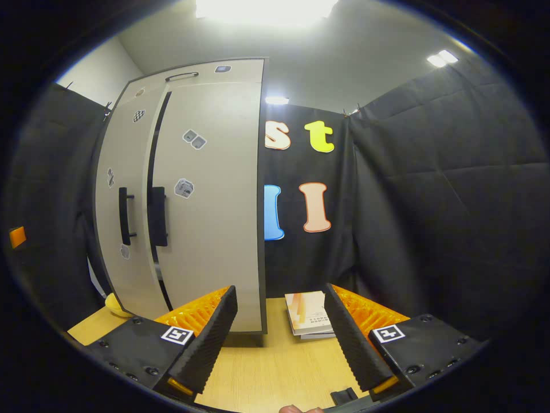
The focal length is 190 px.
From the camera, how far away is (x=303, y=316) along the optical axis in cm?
54.2

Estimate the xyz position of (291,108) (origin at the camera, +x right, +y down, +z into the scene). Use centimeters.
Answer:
(11.3, -77.4, 109.7)

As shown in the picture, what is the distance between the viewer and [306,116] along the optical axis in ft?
3.645

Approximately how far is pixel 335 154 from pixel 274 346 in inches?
48.31

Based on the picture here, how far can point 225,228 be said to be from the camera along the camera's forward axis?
38.9cm

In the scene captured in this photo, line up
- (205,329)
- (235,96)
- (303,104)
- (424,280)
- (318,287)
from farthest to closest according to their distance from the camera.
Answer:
(303,104) > (318,287) > (424,280) > (235,96) > (205,329)

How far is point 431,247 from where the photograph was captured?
525mm

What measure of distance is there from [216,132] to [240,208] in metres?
0.211

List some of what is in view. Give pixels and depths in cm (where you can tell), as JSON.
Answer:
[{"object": "cabinet", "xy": [209, 229], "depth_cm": 38.0}, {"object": "book", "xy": [307, 312], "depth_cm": 56.8}, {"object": "table", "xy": [267, 378]}]

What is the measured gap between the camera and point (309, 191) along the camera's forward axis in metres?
1.024

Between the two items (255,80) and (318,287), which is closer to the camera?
(255,80)

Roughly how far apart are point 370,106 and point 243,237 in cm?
115.6

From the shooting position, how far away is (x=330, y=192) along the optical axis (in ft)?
3.506

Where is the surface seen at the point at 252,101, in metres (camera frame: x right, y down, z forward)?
(-0.060, -0.308, 0.394)

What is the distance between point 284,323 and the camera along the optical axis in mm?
622

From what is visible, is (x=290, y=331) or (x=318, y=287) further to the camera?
(x=318, y=287)

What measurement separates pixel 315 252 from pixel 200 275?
768 millimetres

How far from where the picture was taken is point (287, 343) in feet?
1.599
